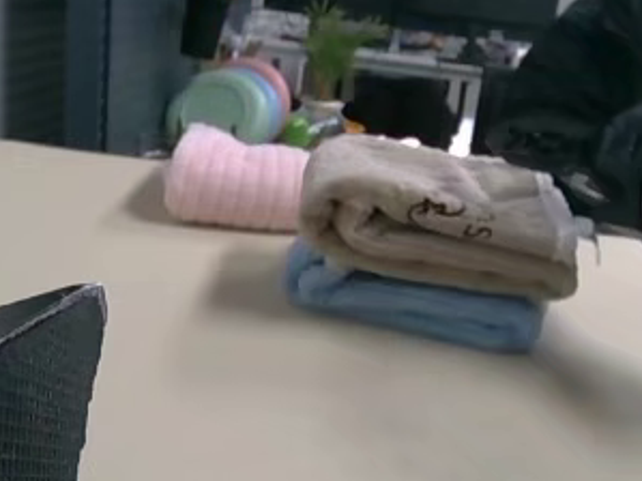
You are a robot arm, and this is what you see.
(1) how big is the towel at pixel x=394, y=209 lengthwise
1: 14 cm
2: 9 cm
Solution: 1
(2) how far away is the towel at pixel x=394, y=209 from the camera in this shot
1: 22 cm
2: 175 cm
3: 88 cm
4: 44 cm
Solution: 4
